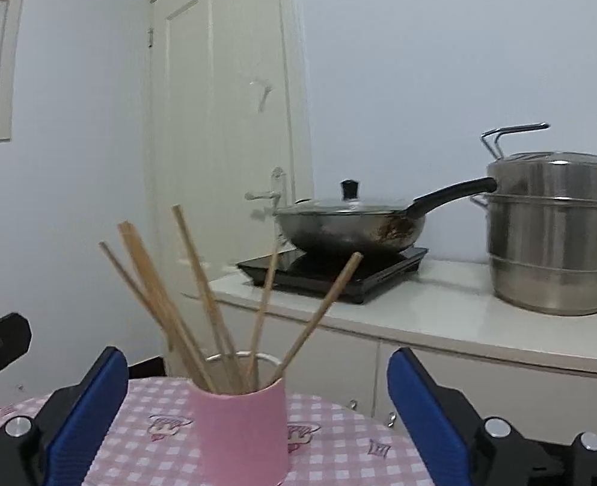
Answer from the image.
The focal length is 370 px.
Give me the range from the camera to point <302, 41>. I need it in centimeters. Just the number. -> 105.4
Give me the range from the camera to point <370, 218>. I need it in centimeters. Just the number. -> 63.4
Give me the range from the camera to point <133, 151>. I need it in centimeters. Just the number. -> 163.6
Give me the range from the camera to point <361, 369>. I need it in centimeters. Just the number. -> 51.7
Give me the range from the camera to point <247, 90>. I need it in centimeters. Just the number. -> 122.0
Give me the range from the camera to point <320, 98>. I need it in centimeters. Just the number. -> 105.3
